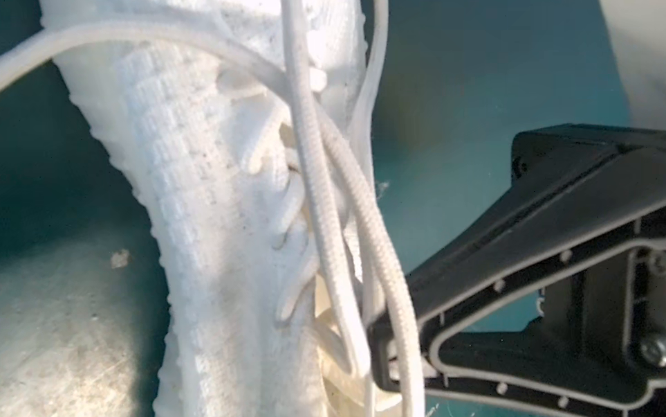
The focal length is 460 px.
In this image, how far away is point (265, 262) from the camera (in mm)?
112

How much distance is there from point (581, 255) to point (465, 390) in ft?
0.13

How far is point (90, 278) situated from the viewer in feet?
0.45

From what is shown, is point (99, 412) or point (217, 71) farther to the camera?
point (99, 412)

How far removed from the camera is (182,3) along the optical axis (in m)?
0.10

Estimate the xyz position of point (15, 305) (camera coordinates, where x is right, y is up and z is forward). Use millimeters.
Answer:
(-88, -25, 126)

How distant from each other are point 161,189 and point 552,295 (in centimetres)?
10.6

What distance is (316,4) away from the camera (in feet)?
0.42

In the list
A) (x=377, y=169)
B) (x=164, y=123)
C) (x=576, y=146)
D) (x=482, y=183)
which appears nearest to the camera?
(x=164, y=123)

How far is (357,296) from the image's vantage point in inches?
4.37

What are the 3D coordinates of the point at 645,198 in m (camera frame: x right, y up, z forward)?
(0.066, 0.002, 0.100)

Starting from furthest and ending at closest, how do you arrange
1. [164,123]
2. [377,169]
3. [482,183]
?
[482,183], [377,169], [164,123]

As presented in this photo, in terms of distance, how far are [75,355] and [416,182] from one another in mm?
148

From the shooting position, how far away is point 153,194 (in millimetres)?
110

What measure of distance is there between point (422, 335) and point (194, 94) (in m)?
0.07

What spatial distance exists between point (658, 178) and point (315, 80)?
8.4cm

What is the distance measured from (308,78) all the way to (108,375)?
11.0 cm

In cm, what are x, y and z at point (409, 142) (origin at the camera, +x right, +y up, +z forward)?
(3.3, 2.7, 20.8)

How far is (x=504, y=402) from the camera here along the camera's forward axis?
0.12 metres

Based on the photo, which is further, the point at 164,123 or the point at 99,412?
the point at 99,412

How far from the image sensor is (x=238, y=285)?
0.372ft

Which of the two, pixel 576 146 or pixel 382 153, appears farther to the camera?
pixel 382 153

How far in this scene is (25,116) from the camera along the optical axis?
0.12 m
